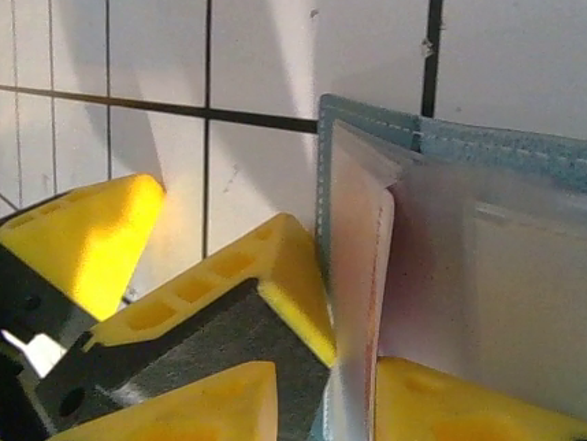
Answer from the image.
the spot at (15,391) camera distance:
16 cm
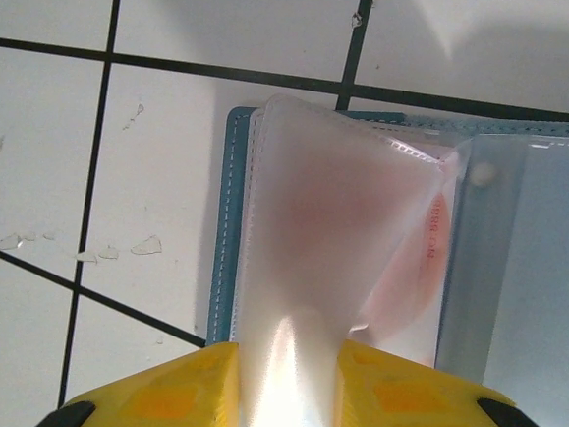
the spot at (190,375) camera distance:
7 cm
